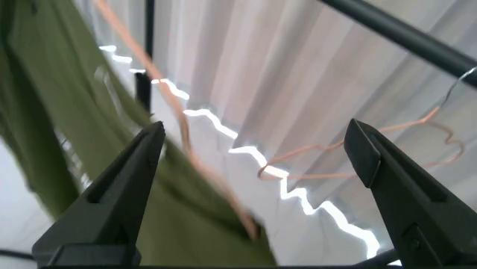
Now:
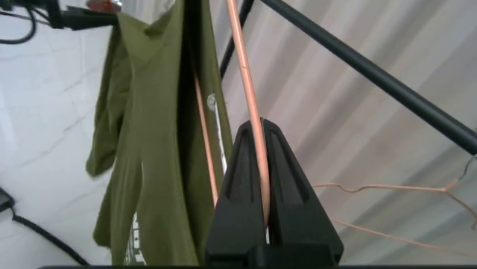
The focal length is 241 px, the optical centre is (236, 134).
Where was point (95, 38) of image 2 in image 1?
out of view
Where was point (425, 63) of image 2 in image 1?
out of view
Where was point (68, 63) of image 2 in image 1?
out of view
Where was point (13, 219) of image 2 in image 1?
out of view
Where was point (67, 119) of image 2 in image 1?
out of view
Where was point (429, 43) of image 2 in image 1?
out of view
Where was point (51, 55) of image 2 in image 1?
out of view
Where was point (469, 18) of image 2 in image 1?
out of view
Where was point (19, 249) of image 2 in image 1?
out of view
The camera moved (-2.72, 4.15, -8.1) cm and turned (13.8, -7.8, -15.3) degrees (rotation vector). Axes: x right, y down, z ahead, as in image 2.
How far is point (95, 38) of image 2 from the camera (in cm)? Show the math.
In image 1: out of view, so can't triangulate
Depth ≈ 204.2 cm
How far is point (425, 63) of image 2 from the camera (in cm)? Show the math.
In image 1: out of view, so can't triangulate
Depth ≈ 74.5 cm
